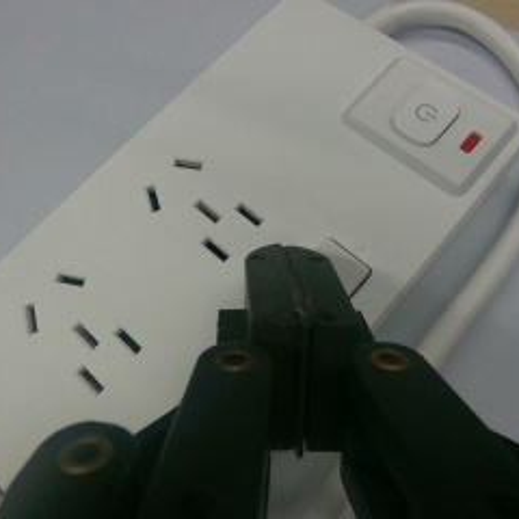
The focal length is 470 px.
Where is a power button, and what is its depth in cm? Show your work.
Pixel: (424, 115)
Edges: (409, 96), (444, 131)
Size in pixels = √((444 - 409)² + (131 - 96)²) = 49 px
Actual size ≈ 1.4 cm
Distance from the camera = focal length × actual size / size in pixels = 470 × 1.4 / 49 = 13.4 cm
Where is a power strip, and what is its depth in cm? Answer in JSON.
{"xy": [327, 148], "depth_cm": 12.7}
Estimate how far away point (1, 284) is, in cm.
12.4
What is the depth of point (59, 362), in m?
0.12
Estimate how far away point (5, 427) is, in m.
0.11
